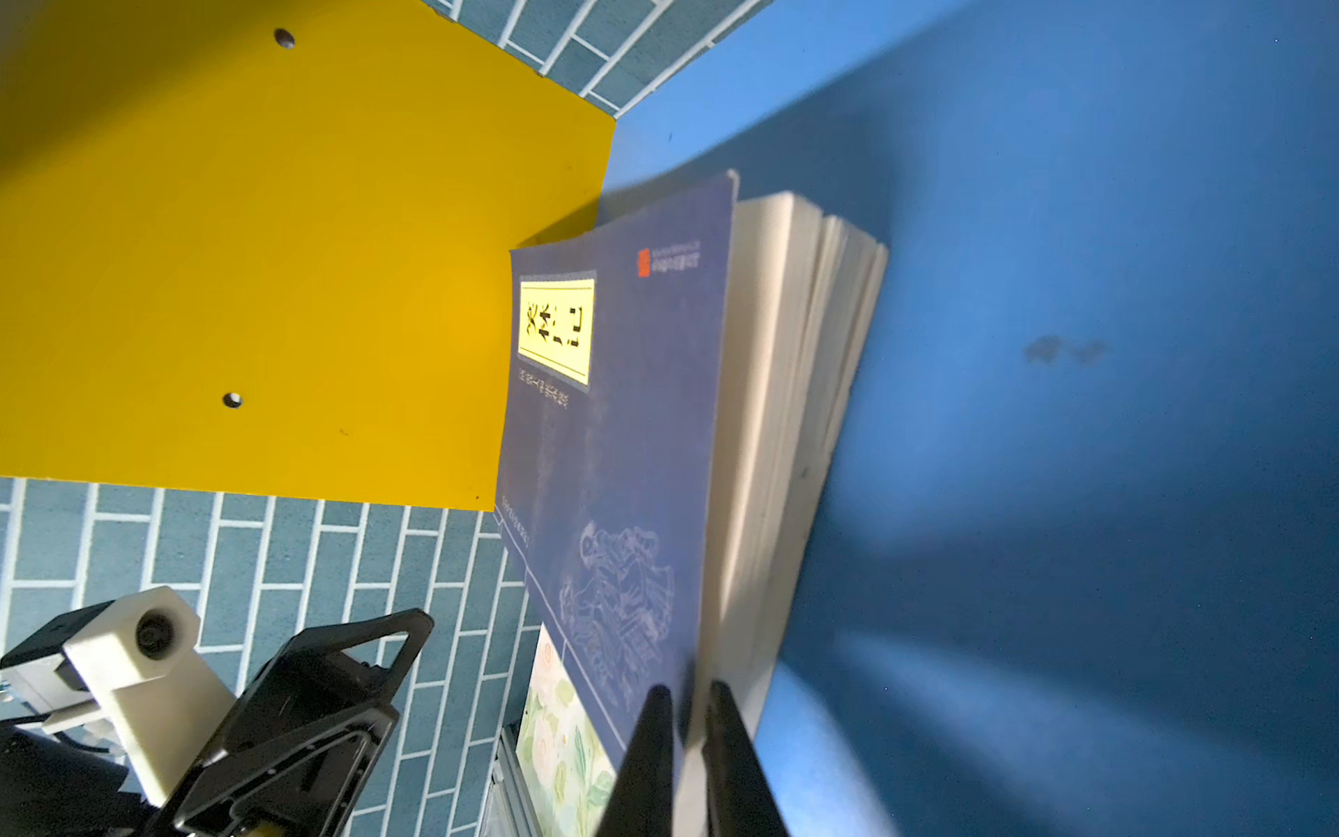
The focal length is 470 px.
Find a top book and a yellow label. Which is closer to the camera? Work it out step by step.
Top book: at (690, 321), depth ≈ 9.2 cm
Yellow label: at (555, 303), depth ≈ 17.4 cm
Compare the depths: 9.2 < 17.4
Closer to the camera: top book
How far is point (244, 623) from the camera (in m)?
0.483
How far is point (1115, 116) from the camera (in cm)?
7.2
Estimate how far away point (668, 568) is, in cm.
9.8
